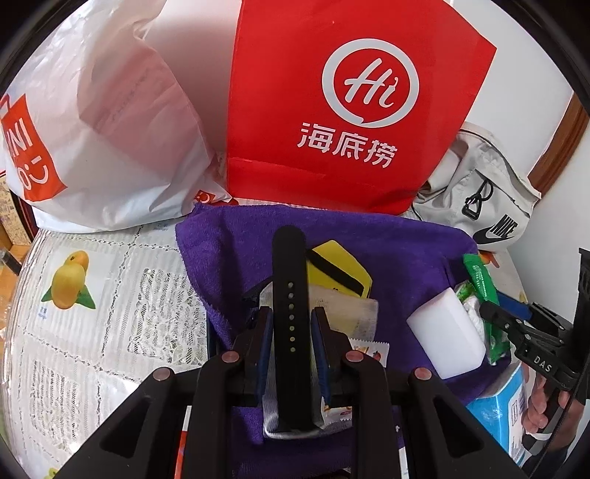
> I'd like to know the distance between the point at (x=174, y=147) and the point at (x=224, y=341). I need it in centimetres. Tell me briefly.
~15.7 centimeters
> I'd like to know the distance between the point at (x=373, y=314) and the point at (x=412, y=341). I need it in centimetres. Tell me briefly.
~7.0 centimeters
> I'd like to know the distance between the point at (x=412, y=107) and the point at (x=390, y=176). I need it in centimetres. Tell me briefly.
~8.2 centimeters
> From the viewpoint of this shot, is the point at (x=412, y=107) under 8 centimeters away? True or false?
False
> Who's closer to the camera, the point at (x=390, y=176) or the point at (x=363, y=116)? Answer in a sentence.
The point at (x=363, y=116) is nearer the lens.
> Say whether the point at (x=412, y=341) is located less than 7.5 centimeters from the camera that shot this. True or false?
False
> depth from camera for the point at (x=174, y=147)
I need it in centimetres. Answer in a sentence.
The depth is 15.6 centimeters.
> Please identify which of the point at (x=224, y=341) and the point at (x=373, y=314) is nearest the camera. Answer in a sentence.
The point at (x=224, y=341) is closest.
